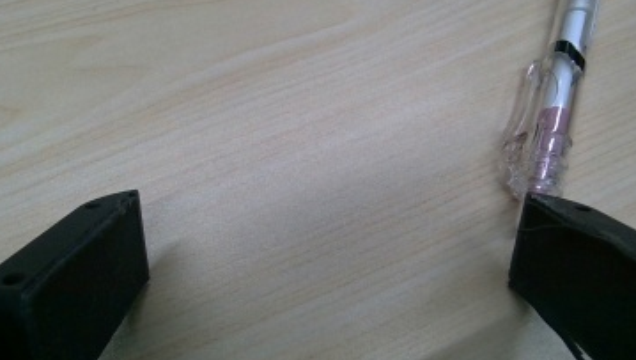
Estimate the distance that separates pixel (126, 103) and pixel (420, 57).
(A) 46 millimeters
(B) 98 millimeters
(B) 98 millimeters

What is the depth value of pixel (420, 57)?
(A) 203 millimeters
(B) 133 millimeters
(B) 133 millimeters

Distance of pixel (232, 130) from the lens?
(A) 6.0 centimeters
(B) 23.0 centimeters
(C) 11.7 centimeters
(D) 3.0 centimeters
(C) 11.7 centimeters

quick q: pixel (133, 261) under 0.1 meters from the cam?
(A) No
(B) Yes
(B) Yes

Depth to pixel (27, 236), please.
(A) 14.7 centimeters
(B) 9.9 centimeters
(B) 9.9 centimeters

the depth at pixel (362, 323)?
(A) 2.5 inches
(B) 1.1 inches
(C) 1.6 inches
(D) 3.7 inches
(D) 3.7 inches

